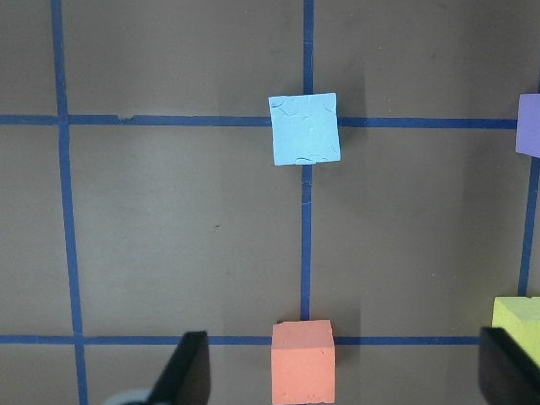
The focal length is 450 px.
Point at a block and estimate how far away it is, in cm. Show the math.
Position in the image: (303, 360)
Endpoints: (271, 363), (334, 361)
Size in pixels = √((334 - 271)² + (363 - 361)²) = 63 px
True size ≈ 6.0 cm
Depth = focal length · true size / size in pixels = 450 · 6.0 / 63 = 42.9 cm
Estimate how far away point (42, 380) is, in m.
0.49
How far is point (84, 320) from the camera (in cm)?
47.7
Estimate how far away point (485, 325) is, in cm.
48.7
